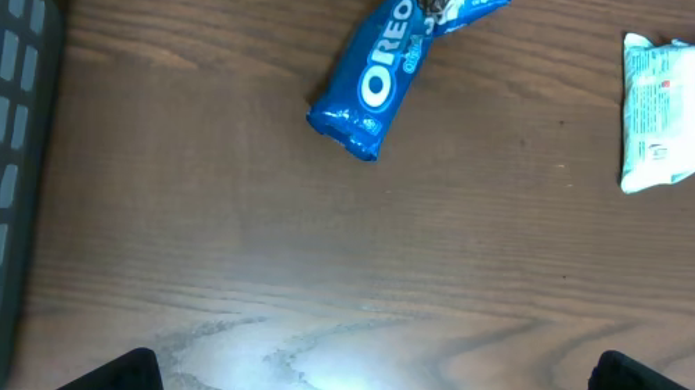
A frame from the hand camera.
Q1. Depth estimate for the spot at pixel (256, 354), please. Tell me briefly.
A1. I'd estimate 33.9 centimetres.

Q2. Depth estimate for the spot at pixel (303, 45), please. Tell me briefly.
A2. I'd estimate 35.4 centimetres.

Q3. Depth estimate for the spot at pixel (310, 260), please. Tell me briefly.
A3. I'd estimate 34.6 centimetres.

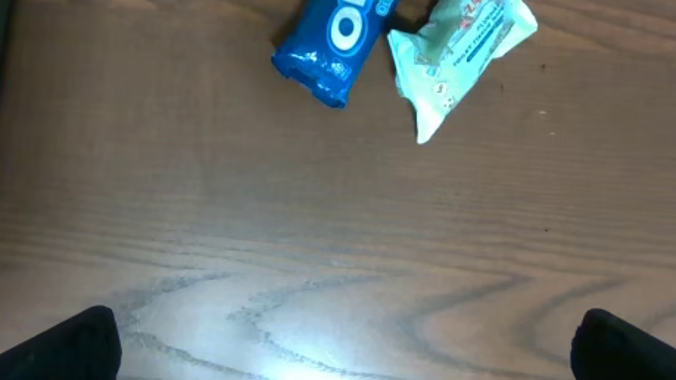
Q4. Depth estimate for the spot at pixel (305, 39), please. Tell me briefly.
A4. I'd estimate 31.3 centimetres.

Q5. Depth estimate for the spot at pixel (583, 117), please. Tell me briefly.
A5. I'd estimate 37.4 centimetres.

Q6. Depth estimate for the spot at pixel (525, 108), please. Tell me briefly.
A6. I'd estimate 36.8 centimetres.

